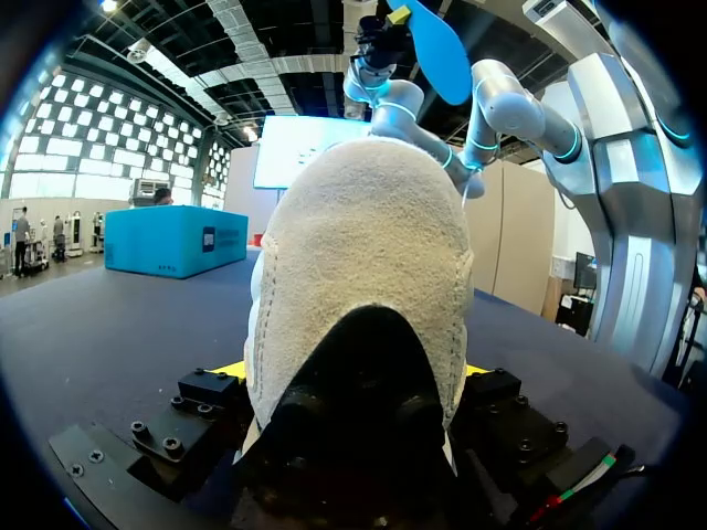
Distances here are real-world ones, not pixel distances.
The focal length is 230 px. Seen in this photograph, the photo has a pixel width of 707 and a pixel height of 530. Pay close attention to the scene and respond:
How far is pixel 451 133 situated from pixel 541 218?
3702 millimetres

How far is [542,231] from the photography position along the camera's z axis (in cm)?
204.3

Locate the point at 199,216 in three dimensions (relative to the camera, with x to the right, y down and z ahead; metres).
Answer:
(-0.308, -0.109, 0.393)

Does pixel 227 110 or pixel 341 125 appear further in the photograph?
pixel 227 110

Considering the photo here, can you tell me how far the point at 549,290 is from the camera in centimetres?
205.9

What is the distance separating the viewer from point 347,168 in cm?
6.4

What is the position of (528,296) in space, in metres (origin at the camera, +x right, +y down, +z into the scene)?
(2.099, 0.308, 2.176)

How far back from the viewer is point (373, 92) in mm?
438

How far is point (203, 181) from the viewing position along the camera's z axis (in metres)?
4.926

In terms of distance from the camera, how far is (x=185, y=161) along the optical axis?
4444 millimetres

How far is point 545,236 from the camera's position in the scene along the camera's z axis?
2.050 m

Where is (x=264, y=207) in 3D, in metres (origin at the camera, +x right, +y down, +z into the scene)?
(-0.808, -0.591, 2.017)

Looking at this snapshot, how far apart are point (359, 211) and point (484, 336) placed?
0.243 m

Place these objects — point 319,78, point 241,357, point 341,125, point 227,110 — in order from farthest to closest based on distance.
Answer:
point 227,110
point 319,78
point 341,125
point 241,357

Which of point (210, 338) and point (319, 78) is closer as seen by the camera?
point (210, 338)

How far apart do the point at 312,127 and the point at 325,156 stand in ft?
6.240

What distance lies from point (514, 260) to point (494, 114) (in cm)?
236.9

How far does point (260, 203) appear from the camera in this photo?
2023mm

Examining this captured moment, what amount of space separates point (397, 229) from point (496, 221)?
2.579 m

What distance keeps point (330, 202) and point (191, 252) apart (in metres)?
0.441

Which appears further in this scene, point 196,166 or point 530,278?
point 196,166

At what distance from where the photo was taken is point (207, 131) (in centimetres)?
468.2

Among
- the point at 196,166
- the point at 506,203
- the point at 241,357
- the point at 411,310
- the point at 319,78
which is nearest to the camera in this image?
the point at 411,310
